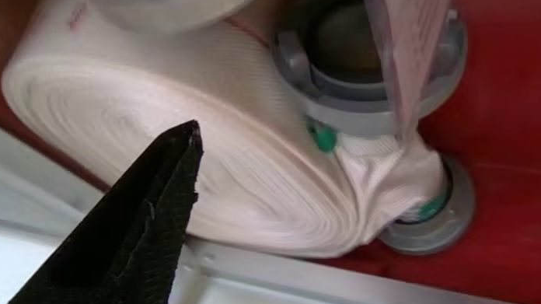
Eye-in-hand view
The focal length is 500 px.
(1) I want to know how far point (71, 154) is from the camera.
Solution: ~378 millimetres
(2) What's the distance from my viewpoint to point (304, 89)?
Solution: ~276 millimetres
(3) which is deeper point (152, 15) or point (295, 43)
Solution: Point (295, 43)
